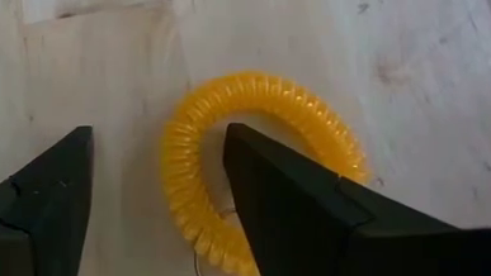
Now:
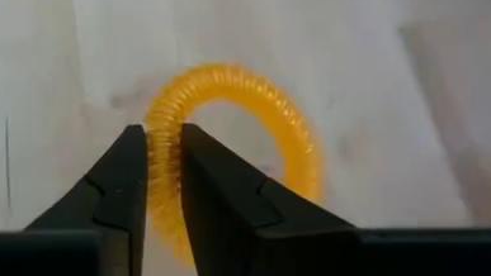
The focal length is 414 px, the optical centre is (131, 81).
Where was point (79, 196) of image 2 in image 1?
on the gripper
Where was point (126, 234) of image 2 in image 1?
on the gripper
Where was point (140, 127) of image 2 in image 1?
on the gripper
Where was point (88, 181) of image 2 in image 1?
on the gripper
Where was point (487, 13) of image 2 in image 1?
out of view
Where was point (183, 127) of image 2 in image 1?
on the gripper
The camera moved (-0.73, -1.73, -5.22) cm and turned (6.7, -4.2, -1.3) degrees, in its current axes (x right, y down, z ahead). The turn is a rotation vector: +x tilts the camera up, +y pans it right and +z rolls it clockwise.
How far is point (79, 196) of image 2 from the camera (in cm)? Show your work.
In image 1: it moves with the camera, so can't triangulate
Depth: about 6.8 cm
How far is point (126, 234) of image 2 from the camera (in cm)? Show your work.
In image 1: it moves with the camera, so can't triangulate
Depth: about 5.8 cm
